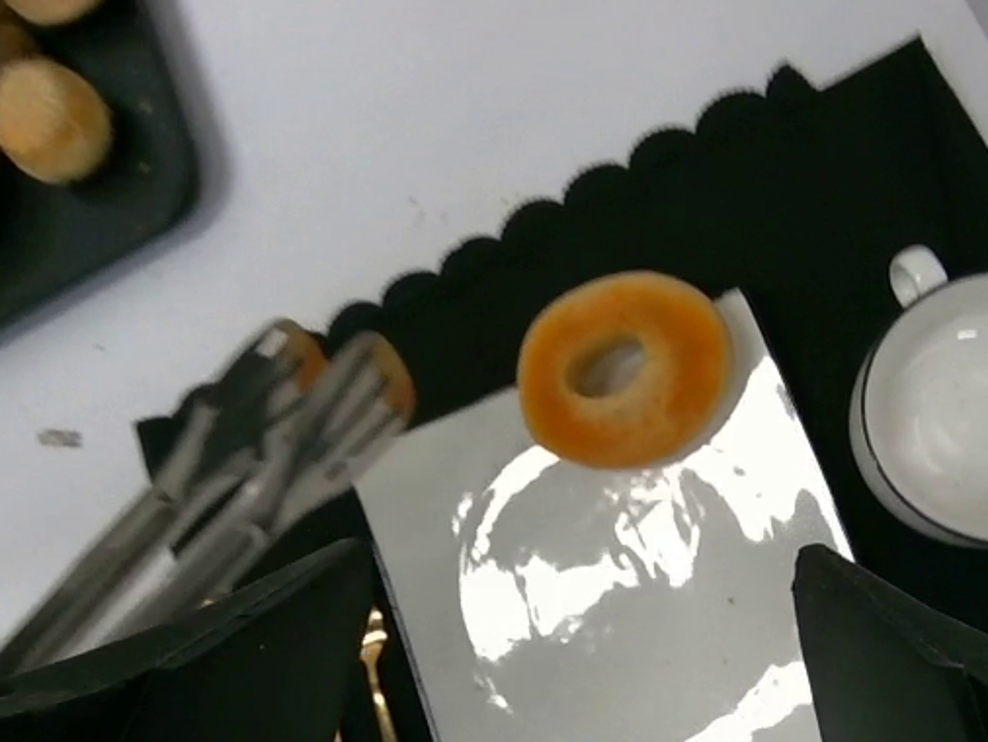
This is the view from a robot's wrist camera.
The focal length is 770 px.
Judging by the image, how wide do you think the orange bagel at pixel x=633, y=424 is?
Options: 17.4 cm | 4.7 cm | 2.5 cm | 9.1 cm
9.1 cm
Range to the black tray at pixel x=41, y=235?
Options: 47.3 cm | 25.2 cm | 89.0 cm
47.3 cm
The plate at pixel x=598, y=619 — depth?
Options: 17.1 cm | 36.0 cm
36.0 cm
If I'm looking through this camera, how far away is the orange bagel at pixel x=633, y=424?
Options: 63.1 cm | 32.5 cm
32.5 cm
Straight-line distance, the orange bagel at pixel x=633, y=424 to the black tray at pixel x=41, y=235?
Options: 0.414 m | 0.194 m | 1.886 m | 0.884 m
0.414 m
